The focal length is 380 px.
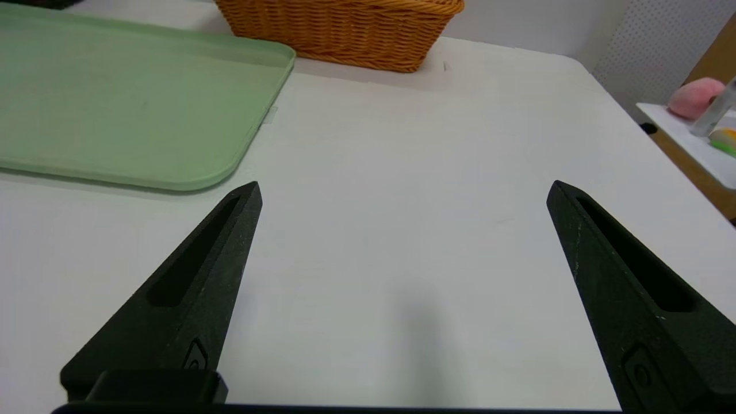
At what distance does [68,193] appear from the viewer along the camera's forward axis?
239 millimetres

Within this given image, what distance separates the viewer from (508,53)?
1.862 ft

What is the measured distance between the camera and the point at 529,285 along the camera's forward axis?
8.88 inches

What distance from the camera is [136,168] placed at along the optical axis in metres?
0.263

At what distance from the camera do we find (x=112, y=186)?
0.816 ft

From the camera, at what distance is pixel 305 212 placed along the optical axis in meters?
0.252

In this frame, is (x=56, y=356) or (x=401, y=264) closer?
(x=56, y=356)

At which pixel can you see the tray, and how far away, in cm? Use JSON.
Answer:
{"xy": [127, 98], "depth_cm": 33.3}

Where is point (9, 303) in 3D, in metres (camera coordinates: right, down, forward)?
(-0.173, 0.044, 0.178)

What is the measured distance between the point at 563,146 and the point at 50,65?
19.97 inches

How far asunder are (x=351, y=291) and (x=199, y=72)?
12.16 inches

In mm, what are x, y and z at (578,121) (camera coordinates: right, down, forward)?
(233, -102, 418)

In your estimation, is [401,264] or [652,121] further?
[652,121]

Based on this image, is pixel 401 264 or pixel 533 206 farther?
pixel 533 206

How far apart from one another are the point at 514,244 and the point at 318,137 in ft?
0.596

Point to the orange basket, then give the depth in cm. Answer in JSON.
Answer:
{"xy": [338, 28], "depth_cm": 41.1}

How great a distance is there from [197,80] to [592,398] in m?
0.406

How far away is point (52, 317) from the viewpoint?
17.5cm

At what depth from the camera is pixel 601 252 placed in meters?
0.096
